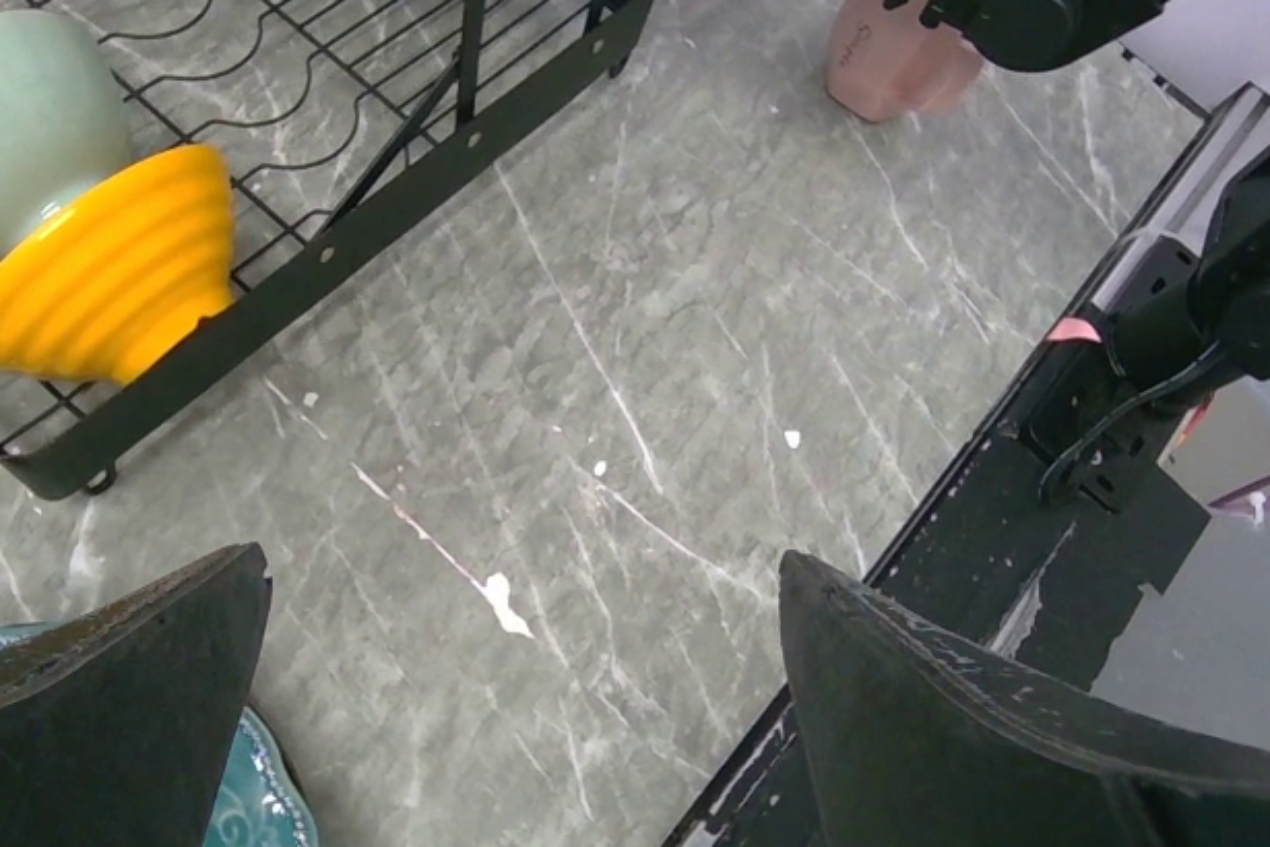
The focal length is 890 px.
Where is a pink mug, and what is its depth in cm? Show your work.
Pixel: (897, 65)
Endpoints: (835, 23), (967, 88)
Apparent size = √((967 − 835)² + (88 − 23)²) = 147 px
Actual size ≈ 8.4 cm
Depth = focal length × actual size / apparent size = 890 × 8.4 / 147 = 50.9 cm
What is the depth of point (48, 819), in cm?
8.6
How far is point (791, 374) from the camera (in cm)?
48.0
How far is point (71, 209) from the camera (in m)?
0.30
